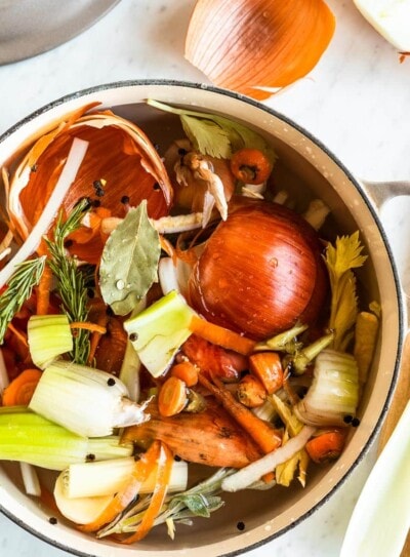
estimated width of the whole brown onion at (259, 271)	7.5 centimeters.
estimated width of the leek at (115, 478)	1.8 centimeters.
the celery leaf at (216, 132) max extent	7.6 centimeters.
